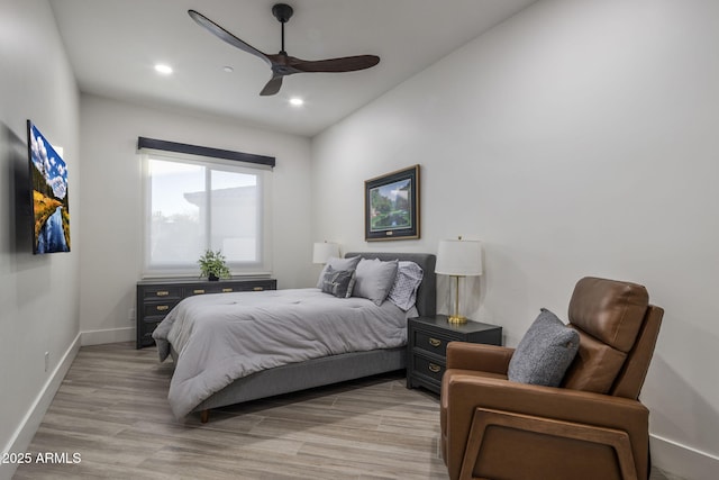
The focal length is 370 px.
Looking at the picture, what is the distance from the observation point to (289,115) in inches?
196

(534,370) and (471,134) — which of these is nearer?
(534,370)

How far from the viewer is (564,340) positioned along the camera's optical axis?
160 centimetres

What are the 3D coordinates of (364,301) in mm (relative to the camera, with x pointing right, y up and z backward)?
(45, -553, -3355)

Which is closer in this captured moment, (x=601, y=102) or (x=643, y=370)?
(x=643, y=370)

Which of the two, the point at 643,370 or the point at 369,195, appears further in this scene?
the point at 369,195

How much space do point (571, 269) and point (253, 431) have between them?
7.56 feet

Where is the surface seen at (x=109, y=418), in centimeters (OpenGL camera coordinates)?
(-168, -120, -251)

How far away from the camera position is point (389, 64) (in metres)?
3.63

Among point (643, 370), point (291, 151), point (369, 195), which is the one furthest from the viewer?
point (291, 151)

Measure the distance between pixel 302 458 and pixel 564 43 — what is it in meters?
3.09

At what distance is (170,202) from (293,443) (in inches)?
150

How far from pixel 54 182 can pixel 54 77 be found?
1.07 metres

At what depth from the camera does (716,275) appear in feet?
6.00

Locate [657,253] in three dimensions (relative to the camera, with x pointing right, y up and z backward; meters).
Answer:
(1.63, -0.07, -2.05)

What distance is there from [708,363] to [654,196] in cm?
89

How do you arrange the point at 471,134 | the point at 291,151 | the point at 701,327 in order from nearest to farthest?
the point at 701,327 → the point at 471,134 → the point at 291,151

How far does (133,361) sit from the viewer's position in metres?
3.79

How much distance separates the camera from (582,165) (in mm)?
2416

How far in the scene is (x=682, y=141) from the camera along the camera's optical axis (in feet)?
6.45

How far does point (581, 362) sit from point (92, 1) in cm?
386

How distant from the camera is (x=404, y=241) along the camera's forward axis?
13.1ft

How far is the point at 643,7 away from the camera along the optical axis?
2131 millimetres
